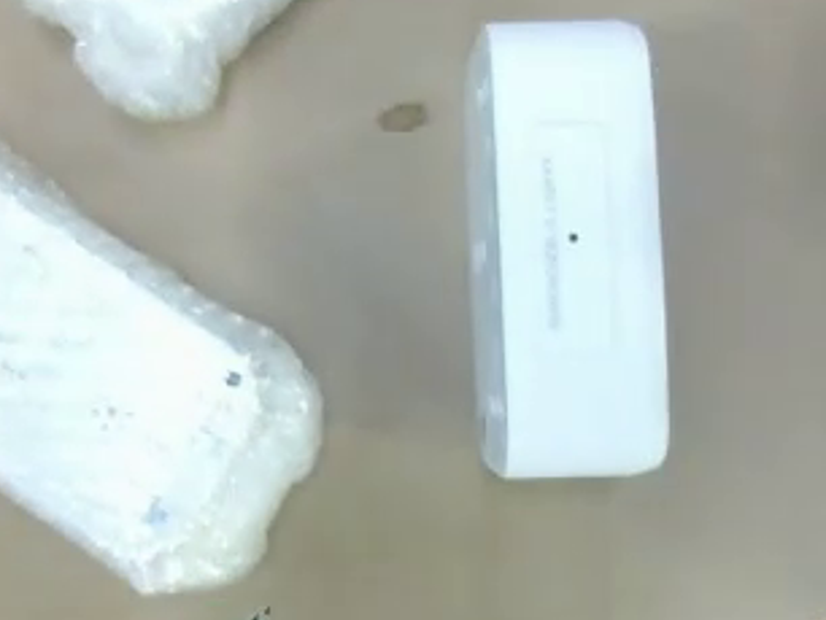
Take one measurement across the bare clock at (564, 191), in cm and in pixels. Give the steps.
True size ~ 13.0 cm
Endpoints: (559, 23), (574, 476)
Size in the image = sqrt((574 - 559)**2 + (476 - 23)**2) = 453 px
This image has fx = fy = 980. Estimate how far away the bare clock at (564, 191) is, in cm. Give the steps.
Depth = focal length * true size / size in the image = 980 * 13.0 / 453 = 28.1 cm
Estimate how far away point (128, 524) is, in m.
0.27
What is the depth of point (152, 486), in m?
0.27
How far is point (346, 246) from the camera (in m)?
0.33
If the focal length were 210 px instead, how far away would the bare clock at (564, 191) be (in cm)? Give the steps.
Depth = focal length * true size / size in the image = 210 * 13.0 / 453 = 6.0 cm
